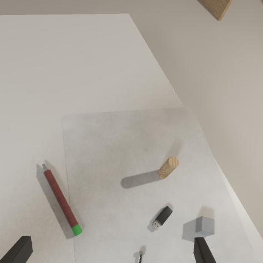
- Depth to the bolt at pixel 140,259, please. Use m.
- That's 0.35 meters.
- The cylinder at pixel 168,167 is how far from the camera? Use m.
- About 0.39 meters.
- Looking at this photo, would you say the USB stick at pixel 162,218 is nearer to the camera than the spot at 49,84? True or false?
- true
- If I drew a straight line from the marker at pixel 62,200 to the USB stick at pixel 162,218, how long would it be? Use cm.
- Looks like 17 centimeters.
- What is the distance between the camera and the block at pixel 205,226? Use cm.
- The depth is 37 centimeters.
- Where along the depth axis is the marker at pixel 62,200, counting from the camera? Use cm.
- It's about 36 centimeters away.
